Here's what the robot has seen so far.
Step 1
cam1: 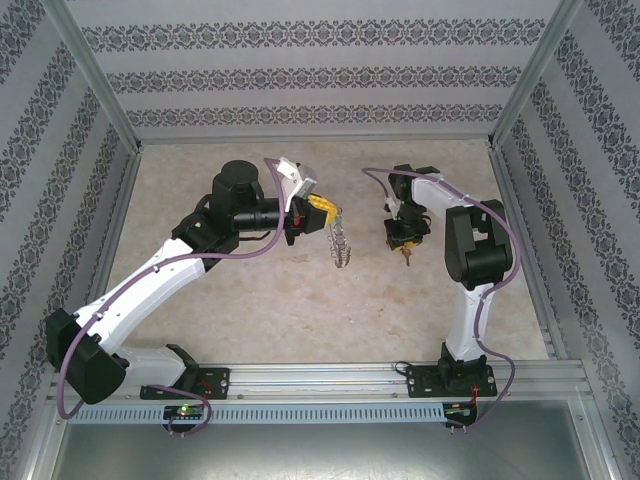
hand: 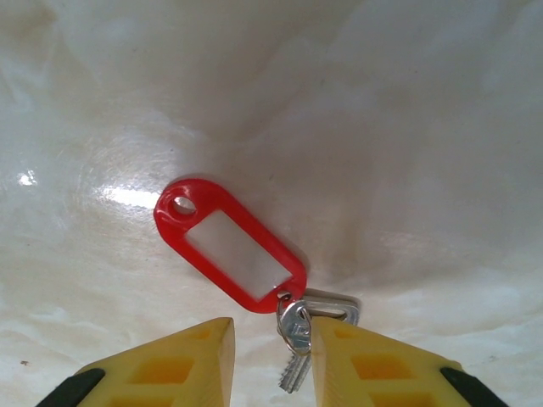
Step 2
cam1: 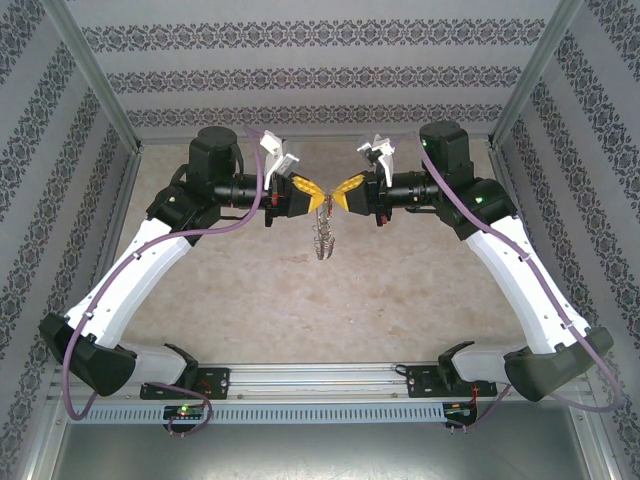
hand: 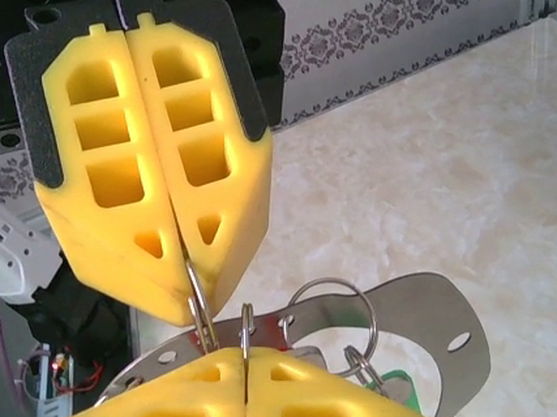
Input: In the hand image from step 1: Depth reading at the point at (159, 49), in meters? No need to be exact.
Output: 0.07
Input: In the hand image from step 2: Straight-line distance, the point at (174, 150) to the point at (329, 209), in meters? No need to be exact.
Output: 0.55
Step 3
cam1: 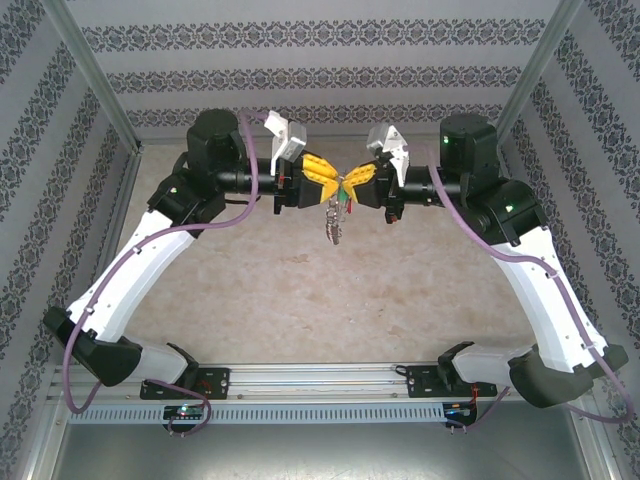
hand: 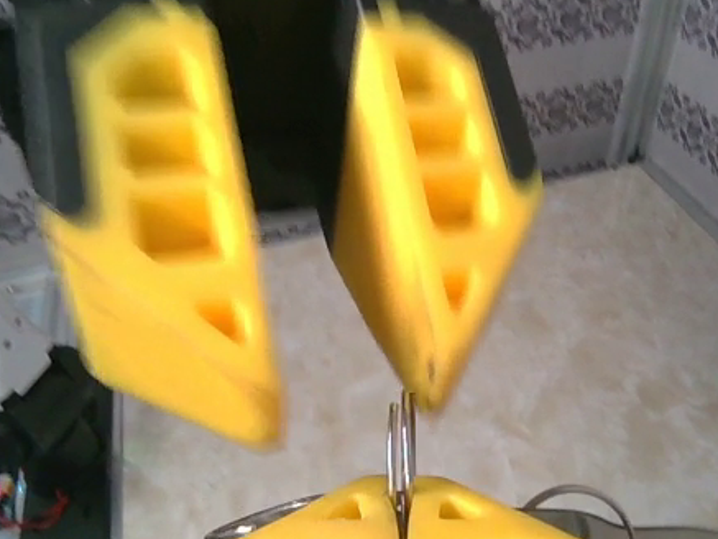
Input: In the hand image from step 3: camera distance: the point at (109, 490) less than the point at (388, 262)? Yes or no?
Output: No.
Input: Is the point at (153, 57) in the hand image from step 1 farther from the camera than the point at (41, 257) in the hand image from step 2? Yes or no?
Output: No.
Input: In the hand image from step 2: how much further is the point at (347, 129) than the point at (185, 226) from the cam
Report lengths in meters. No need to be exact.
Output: 0.65
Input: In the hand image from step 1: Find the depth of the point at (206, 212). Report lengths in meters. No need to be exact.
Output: 0.09
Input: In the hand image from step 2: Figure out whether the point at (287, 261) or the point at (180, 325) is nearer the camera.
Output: point at (180, 325)
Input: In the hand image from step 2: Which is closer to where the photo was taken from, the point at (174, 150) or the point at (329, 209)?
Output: point at (174, 150)
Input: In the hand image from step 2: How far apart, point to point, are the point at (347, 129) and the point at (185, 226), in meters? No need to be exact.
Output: 0.67
